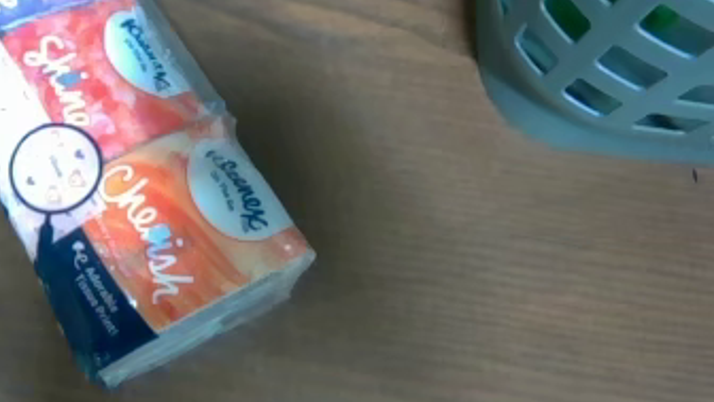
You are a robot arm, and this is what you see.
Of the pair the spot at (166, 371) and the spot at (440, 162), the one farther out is the spot at (440, 162).
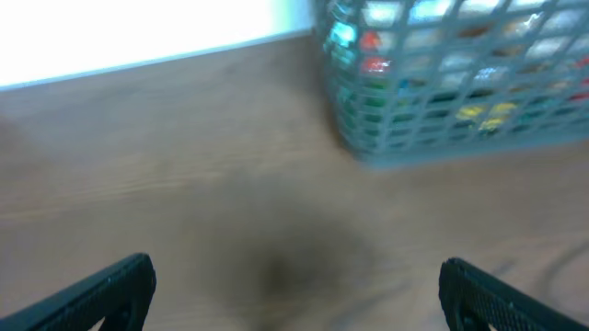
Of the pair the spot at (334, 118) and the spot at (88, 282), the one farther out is the spot at (334, 118).
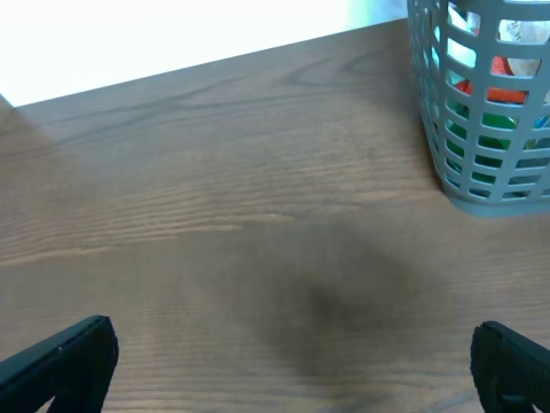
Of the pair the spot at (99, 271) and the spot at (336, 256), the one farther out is the spot at (99, 271).
